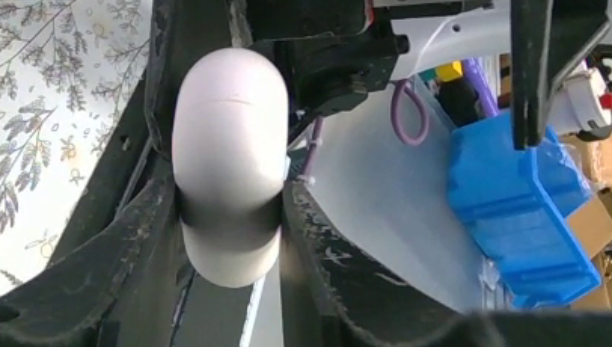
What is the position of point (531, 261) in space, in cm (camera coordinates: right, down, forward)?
(28.2, 10.9, 87.0)

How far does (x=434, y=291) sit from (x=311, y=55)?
39.9cm

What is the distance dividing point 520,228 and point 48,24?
2.047 feet

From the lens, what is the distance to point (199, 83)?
13.0cm

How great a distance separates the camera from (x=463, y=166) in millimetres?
849

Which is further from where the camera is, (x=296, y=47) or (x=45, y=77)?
(x=296, y=47)

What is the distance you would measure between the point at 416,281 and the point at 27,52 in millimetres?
480

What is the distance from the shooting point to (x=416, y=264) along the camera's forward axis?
2.383ft

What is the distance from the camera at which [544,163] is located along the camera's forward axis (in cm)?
90.6

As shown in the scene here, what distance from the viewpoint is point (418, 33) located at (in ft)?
1.416

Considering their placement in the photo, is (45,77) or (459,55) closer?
(45,77)

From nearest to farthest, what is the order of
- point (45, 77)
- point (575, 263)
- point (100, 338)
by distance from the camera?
1. point (100, 338)
2. point (45, 77)
3. point (575, 263)

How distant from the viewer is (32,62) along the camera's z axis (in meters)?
0.380

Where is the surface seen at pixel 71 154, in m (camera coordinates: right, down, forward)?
(-0.145, -0.012, 0.388)

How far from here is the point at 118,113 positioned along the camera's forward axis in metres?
0.428

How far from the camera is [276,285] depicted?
51.5cm

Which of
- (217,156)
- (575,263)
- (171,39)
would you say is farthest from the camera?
(575,263)

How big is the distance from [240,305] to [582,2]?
1.138ft

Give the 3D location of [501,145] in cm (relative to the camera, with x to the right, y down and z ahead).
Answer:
(23.6, -3.7, 82.4)

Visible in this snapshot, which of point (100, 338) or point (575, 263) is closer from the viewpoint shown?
point (100, 338)

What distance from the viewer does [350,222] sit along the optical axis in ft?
2.089

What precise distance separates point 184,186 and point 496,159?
730 mm

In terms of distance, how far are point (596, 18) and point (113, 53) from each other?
335mm
